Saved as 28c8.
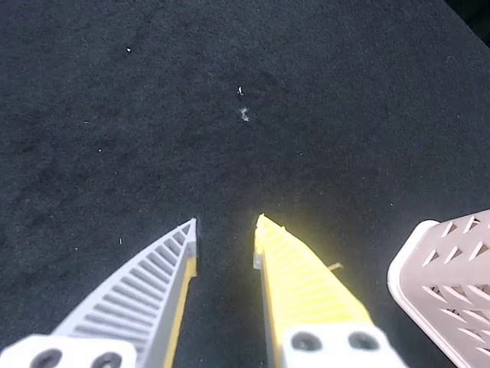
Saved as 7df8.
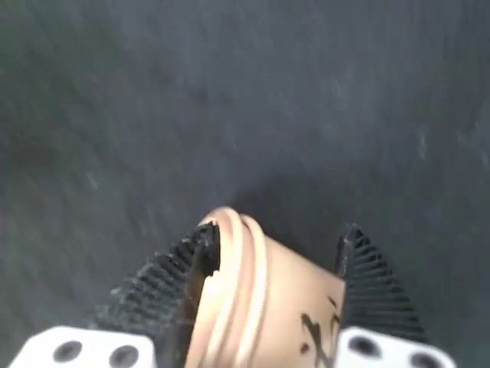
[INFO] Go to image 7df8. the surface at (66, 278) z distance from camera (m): 0.148
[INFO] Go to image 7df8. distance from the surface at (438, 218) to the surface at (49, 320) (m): 0.175
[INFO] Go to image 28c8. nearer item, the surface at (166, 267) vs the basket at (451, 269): surface at (166, 267)
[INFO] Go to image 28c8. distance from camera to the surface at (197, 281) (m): 0.201
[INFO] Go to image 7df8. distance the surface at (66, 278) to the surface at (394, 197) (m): 0.145
